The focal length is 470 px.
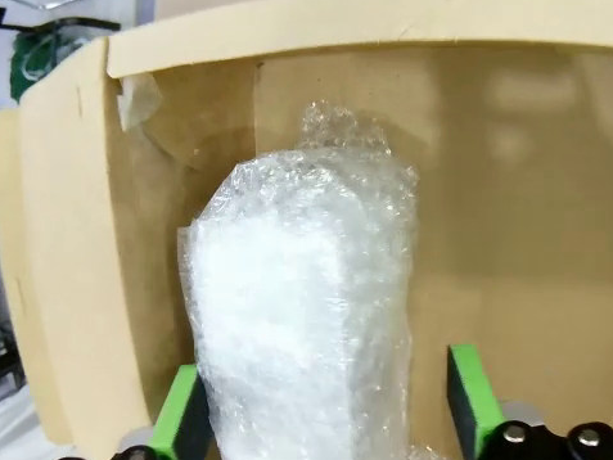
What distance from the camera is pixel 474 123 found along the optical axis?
16.3 cm

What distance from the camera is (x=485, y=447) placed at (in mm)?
93

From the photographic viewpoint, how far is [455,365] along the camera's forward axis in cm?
12.7

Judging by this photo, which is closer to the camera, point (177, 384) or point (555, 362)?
point (177, 384)

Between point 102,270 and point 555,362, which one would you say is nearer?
point 102,270

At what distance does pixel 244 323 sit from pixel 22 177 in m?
0.205

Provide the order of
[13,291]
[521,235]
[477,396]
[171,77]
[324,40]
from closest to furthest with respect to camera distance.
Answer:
[324,40], [477,396], [171,77], [521,235], [13,291]

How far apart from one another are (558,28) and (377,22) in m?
0.035

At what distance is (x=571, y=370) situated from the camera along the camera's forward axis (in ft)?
0.553

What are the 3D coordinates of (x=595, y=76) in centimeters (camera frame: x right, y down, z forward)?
(10.5, -5.7, 14.2)

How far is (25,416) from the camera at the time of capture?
1.256 meters

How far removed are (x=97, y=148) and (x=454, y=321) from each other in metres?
0.148

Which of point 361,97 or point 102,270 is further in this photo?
point 361,97

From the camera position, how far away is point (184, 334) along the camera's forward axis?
156 mm

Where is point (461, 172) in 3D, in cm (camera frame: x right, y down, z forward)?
(5.9, -2.2, 16.9)

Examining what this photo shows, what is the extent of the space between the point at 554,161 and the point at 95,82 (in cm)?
15.7

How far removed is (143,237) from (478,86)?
0.420ft

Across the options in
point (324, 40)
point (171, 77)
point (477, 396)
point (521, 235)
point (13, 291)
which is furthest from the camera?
point (13, 291)

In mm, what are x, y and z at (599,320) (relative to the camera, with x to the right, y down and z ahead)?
(118, 36, 160)

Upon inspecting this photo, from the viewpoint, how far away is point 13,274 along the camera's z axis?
0.840 ft

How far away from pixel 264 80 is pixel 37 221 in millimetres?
128

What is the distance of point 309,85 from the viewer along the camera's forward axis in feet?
0.604

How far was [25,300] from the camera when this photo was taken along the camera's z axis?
258mm
